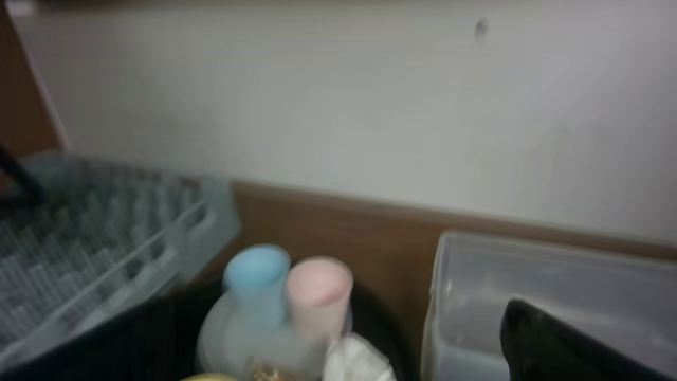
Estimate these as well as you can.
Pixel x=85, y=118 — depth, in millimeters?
About 915 mm from the camera.
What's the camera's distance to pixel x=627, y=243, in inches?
Looks like 23.3 in.
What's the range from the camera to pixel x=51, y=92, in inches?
That's 35.8 in.
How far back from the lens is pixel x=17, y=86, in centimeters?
Roughly 82.0 cm.
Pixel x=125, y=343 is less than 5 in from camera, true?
yes
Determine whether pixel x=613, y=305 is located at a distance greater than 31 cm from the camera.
yes
